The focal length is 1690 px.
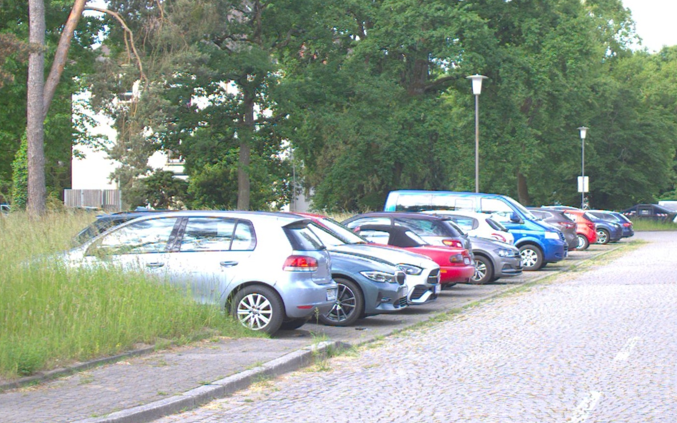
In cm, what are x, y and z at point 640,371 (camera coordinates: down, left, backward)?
(150, -285, -1596)

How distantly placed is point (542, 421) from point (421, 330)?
9.90 meters

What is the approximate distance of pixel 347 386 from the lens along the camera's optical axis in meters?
15.1

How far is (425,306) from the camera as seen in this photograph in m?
24.8

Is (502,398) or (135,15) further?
(135,15)

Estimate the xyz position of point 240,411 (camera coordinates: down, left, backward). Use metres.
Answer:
(1.58, 0.78, -13.46)

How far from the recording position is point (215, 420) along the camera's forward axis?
42.0 ft

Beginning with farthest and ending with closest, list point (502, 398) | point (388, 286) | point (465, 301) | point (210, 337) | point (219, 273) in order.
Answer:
point (465, 301), point (388, 286), point (219, 273), point (210, 337), point (502, 398)

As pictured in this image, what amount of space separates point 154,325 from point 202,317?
4.05ft

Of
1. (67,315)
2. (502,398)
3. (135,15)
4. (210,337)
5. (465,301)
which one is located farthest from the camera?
(135,15)

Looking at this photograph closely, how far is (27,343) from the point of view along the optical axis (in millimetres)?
14254

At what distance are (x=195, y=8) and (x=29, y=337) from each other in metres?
56.9

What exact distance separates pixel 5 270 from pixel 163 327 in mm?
2243

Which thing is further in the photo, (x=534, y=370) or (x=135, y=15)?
(x=135, y=15)

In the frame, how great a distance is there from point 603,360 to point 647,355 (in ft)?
2.76

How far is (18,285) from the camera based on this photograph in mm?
14729

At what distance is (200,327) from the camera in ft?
58.3

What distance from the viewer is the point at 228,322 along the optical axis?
1865 cm

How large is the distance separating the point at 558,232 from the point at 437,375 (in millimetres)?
27171

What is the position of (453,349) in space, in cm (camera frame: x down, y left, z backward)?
(152, -129, -1880)

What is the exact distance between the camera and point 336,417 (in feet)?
41.5

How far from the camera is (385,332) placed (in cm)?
2150

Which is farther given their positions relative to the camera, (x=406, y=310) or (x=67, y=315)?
(x=406, y=310)
